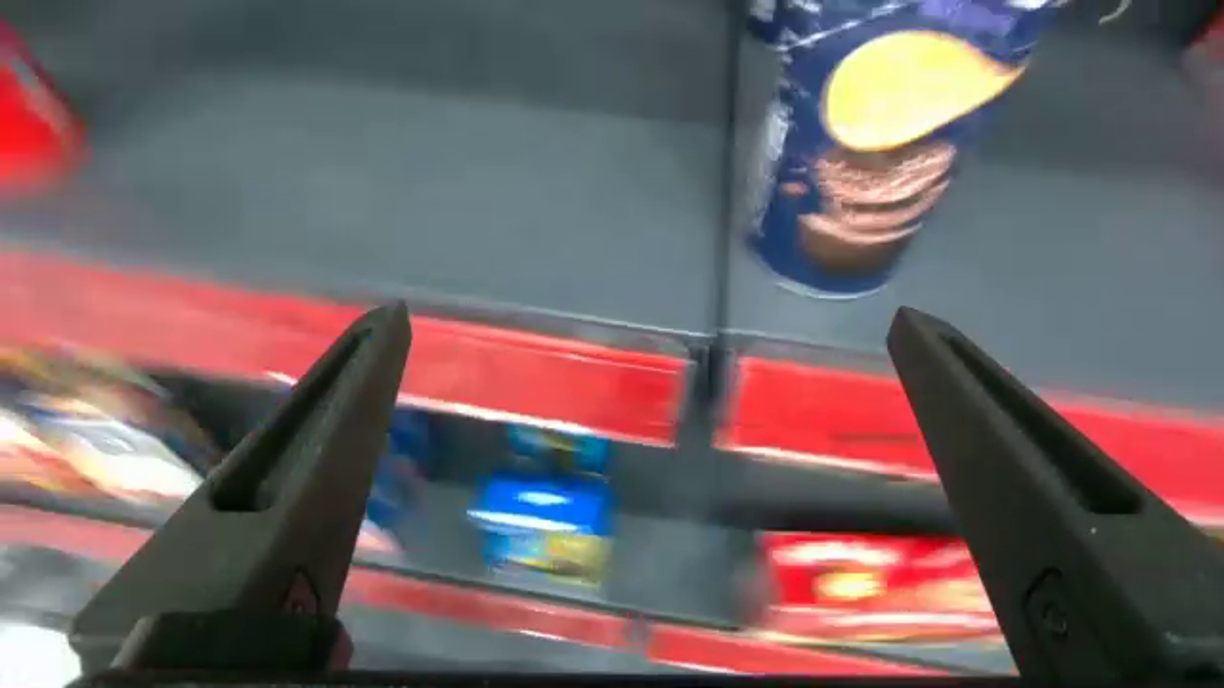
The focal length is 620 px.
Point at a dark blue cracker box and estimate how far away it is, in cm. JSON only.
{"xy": [542, 515], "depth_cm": 48.6}
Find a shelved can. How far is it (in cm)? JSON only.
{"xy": [899, 65], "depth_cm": 18.9}
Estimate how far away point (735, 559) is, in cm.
59.8
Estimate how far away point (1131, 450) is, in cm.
24.0
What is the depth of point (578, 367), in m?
0.248
